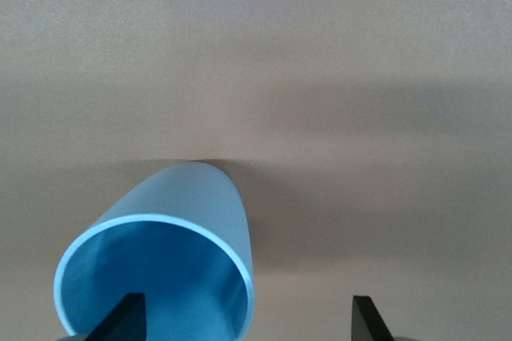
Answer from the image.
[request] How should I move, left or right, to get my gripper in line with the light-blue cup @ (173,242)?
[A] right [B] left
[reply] B
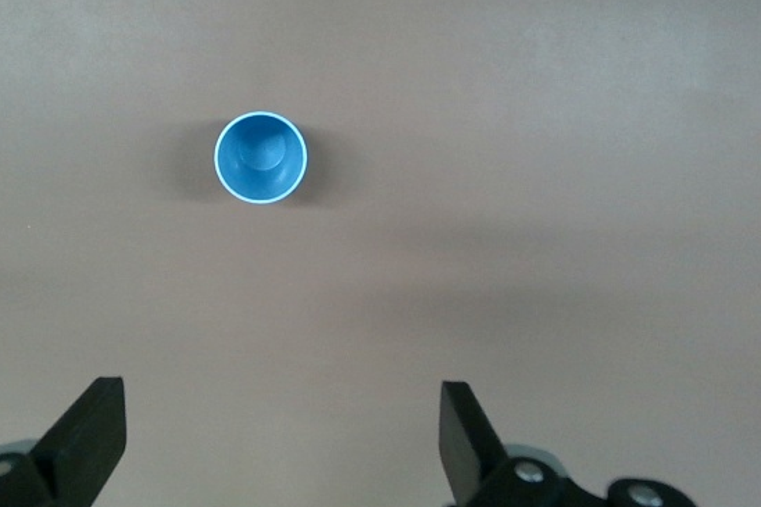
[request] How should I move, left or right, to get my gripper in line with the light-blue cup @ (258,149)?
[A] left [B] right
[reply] A
